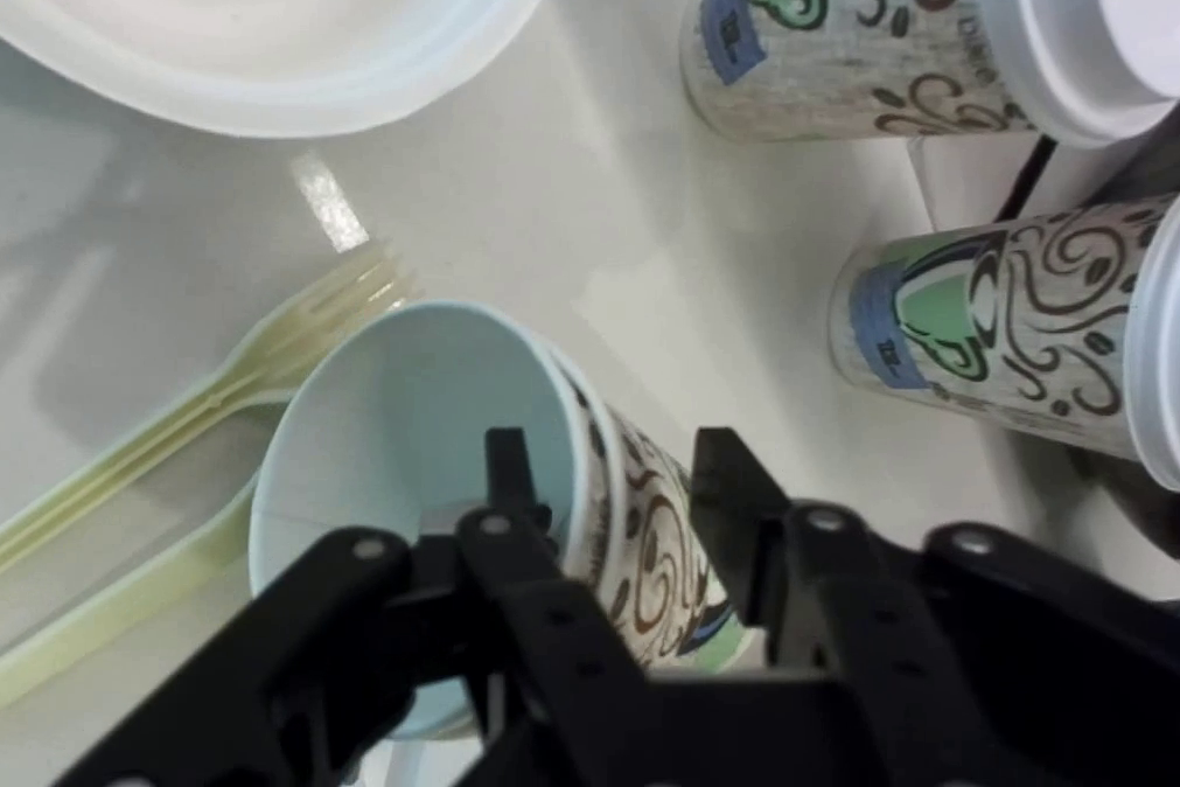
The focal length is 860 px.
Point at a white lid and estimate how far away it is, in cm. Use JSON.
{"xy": [1165, 341], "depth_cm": 22.4}
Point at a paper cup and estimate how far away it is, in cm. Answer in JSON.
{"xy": [1020, 321], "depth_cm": 26.3}
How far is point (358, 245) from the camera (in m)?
0.238
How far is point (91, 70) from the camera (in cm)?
15.0
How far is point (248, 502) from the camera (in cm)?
22.7
